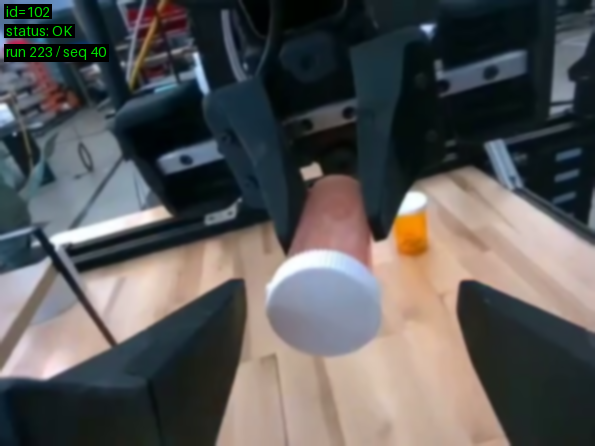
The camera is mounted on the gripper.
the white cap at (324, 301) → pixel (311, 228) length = 26 millimeters
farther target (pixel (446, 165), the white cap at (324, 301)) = pixel (446, 165)
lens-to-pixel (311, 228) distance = 111 millimeters
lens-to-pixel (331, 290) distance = 88 millimeters
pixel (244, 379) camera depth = 380 millimeters
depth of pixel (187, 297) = 514 millimeters
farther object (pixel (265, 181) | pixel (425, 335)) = pixel (425, 335)
